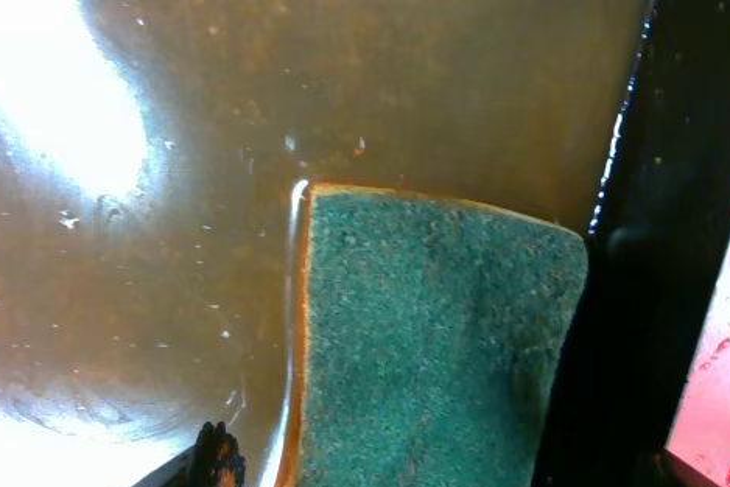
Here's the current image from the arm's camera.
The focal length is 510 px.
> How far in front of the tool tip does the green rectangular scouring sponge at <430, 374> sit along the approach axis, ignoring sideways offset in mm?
19 mm
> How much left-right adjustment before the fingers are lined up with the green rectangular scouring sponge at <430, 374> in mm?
1 mm right
